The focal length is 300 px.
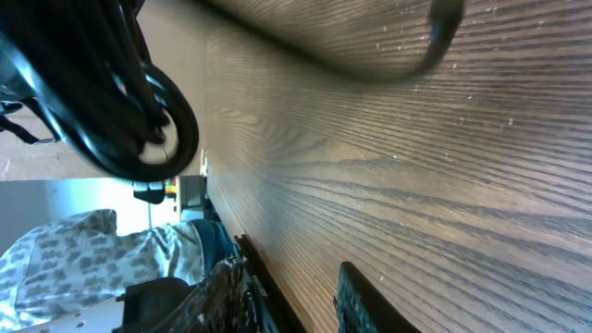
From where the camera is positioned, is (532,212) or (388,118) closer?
(532,212)

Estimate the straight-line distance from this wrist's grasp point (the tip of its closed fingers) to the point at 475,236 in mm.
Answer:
97

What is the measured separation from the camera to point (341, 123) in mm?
236

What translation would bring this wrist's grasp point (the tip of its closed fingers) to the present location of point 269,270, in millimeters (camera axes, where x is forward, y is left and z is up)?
(311, 32, -108)

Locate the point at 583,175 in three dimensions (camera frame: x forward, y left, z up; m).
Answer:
(0.104, -0.101, -0.004)

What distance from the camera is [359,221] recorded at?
0.723 ft

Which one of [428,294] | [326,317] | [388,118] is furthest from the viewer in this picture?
[326,317]

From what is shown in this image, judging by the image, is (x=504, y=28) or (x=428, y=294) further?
(x=428, y=294)

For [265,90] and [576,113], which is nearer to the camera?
[576,113]

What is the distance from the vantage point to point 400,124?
179 mm

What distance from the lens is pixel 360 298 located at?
68 millimetres

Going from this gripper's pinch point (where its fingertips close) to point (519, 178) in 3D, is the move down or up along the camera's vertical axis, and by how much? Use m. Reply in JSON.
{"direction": "up", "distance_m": 0.029}

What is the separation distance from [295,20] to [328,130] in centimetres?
12.9

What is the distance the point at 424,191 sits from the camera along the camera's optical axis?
16.7 centimetres

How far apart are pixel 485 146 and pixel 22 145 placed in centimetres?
88.0

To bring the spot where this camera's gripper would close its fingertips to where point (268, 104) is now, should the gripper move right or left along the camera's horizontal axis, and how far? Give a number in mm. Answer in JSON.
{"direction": "left", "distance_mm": 31}

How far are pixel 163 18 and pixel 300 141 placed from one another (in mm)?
679

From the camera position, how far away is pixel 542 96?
0.11 meters

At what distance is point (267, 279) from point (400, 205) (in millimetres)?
272

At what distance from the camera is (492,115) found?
0.13 meters

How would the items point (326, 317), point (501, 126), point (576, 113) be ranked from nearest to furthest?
point (576, 113) → point (501, 126) → point (326, 317)

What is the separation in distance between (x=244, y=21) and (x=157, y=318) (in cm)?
40.9

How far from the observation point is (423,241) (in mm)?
168

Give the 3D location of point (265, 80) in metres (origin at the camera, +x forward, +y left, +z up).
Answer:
(0.383, 0.035, 0.109)

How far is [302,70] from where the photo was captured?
0.29 m

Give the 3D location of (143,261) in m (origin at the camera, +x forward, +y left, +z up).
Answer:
(1.052, 0.527, -0.339)

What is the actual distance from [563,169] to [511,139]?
21mm
